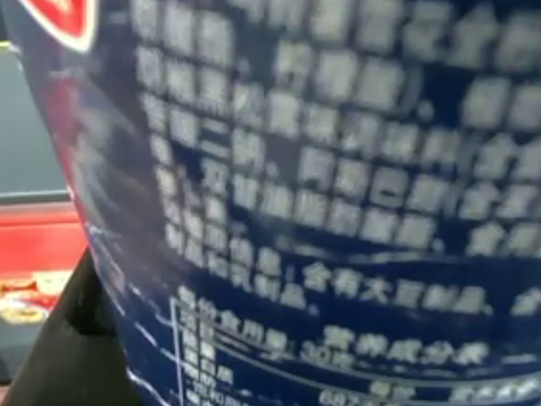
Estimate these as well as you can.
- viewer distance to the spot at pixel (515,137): 4 cm.
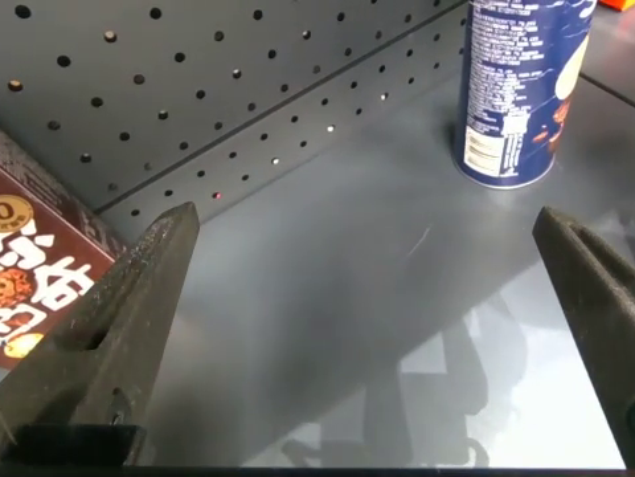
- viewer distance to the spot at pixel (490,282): 25 cm.
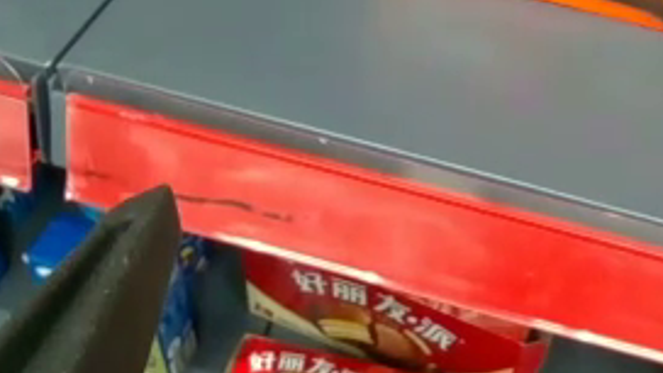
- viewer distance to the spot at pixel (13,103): 31 cm.
